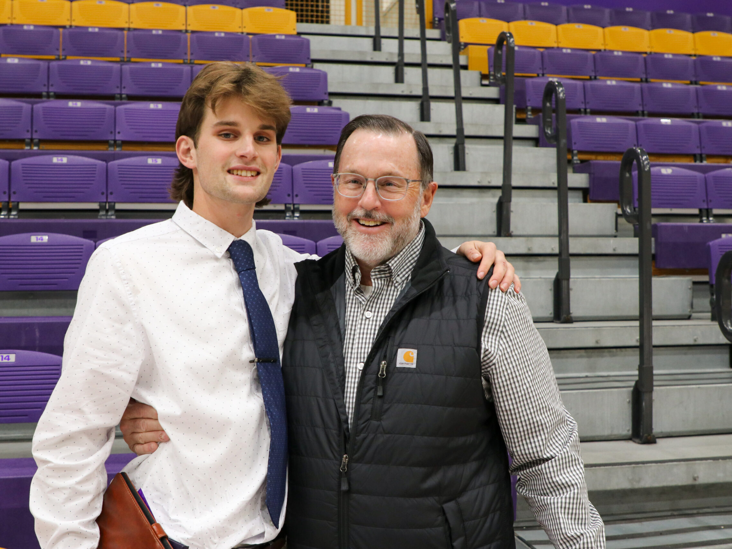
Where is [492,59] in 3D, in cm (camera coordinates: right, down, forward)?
(118, -201, 590)

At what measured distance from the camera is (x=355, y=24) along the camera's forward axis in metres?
8.82

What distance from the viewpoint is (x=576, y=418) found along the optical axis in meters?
2.56

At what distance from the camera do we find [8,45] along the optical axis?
18.6ft

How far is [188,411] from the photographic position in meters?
1.09

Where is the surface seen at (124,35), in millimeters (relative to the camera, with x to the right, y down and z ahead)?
(-2262, -2236, 5883)

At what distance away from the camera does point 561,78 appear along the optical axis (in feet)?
20.5

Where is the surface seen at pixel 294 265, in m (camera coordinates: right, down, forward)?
(-0.17, -0.02, 1.46)

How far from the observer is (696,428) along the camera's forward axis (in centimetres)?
267

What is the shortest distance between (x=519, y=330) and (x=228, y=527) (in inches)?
25.1

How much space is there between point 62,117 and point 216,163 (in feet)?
12.7

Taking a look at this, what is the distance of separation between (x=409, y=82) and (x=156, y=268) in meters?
5.08

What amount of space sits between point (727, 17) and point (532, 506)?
947 centimetres

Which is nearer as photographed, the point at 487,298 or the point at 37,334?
the point at 487,298

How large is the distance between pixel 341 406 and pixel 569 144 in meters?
4.13

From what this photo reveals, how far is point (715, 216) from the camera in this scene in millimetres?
4362

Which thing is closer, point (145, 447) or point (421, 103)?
point (145, 447)

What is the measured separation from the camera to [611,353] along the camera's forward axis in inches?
117

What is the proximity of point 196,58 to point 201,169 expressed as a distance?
5.21m

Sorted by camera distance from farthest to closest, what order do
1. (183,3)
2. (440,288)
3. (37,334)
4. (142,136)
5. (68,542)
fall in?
(183,3), (142,136), (37,334), (440,288), (68,542)

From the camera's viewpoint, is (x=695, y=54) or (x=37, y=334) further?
(x=695, y=54)

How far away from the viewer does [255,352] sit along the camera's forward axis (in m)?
1.17

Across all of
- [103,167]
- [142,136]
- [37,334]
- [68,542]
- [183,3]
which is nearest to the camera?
[68,542]
